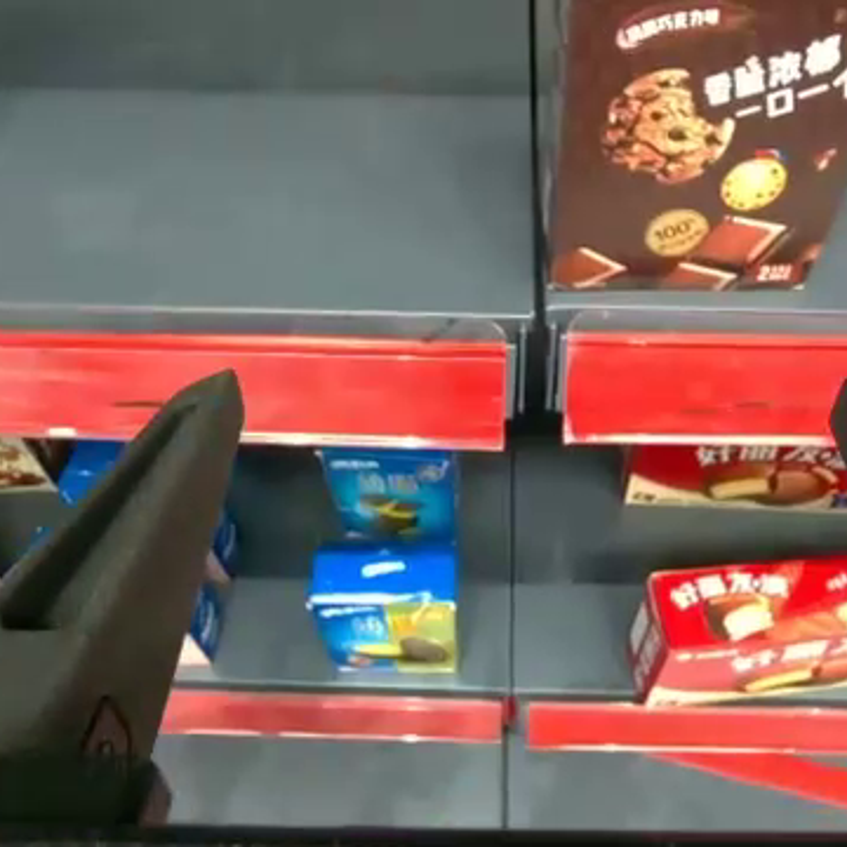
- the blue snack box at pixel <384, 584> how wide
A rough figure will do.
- Approx. 9 cm
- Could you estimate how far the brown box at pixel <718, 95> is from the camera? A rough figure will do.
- Approx. 20 cm
